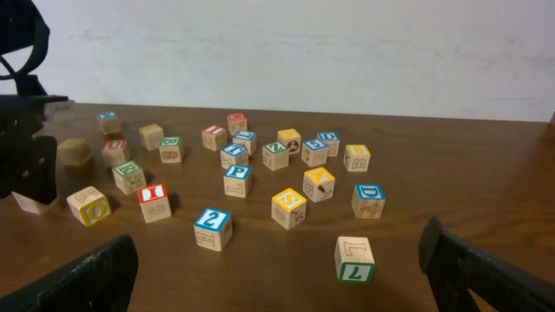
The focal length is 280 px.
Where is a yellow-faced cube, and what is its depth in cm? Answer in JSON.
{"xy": [288, 202], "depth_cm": 31.2}
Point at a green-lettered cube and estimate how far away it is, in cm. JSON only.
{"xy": [353, 251], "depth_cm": 25.5}
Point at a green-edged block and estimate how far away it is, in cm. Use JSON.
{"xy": [357, 271], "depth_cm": 25.5}
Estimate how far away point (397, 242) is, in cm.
30.5
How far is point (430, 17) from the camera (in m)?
0.501
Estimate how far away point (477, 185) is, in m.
0.394
